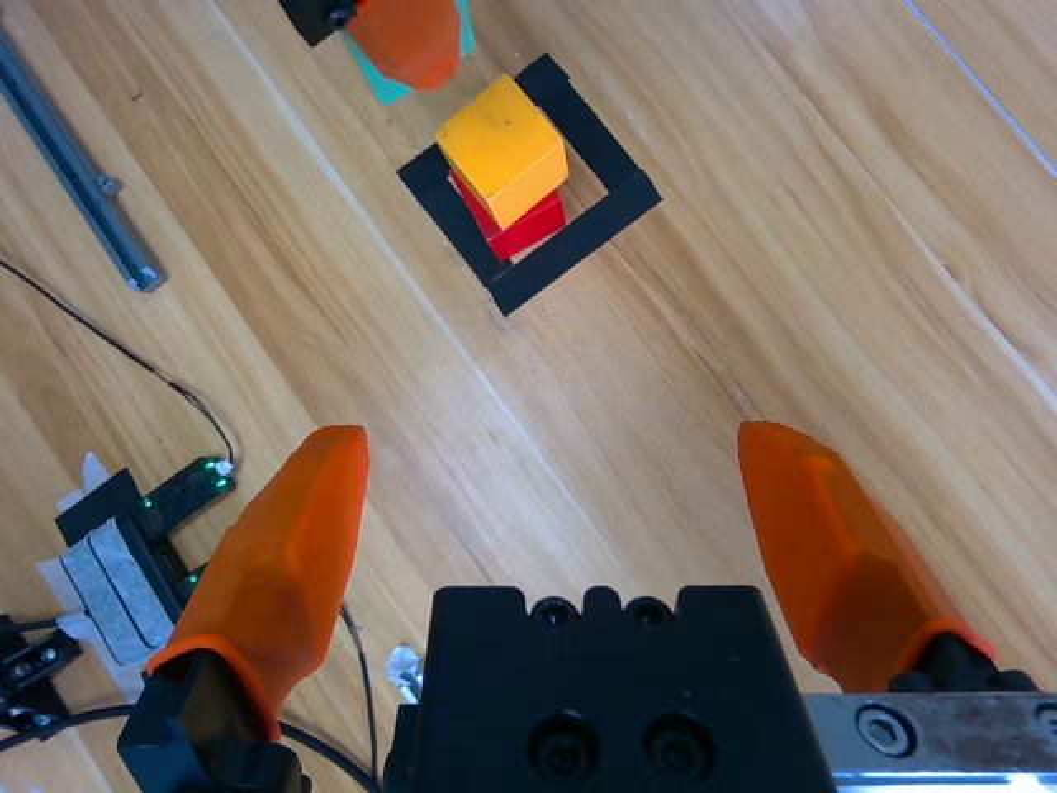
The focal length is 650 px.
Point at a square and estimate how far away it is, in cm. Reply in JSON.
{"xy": [512, 284], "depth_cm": 34.4}
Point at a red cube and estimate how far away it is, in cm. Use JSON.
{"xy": [545, 218], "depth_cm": 32.1}
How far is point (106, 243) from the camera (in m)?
0.358
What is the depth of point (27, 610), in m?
0.376
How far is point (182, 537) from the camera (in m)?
0.364
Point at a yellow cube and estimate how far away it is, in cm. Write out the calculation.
Pixel: (501, 144)
Edges: (468, 105), (544, 197)
Apparent size = √((544 - 468)² + (197 - 105)²) = 119 px
Physical size ≈ 5.0 cm
Depth = focal length · physical size / apparent size = 650 · 5.0 / 119 = 27.3 cm
